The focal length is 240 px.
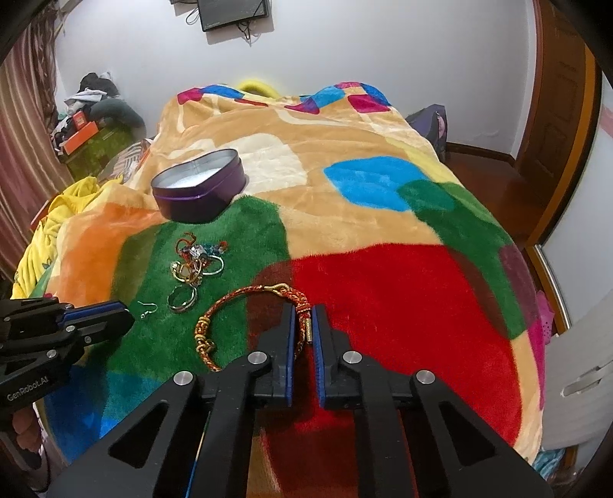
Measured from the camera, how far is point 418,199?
181 mm

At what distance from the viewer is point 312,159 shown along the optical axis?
0.251m

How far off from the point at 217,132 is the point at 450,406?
0.410 meters

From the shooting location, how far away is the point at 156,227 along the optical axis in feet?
0.658

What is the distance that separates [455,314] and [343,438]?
0.085 m

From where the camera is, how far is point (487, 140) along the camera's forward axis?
1.244m

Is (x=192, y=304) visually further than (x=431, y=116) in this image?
No

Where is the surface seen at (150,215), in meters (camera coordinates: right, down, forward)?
(-0.162, -0.041, 0.221)

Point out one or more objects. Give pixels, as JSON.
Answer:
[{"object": "braided red-gold bracelet", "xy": [245, 316]}]

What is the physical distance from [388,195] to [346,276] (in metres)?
0.097

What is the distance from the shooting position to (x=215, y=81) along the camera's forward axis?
115.3cm

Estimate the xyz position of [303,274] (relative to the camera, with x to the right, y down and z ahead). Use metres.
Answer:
(0.003, 0.012, 0.138)

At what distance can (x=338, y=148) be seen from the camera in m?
0.258

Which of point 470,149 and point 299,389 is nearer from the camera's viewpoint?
point 299,389

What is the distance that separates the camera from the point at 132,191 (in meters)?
0.232

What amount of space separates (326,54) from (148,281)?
4.889ft

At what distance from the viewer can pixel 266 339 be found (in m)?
0.089

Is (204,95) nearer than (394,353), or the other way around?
(394,353)
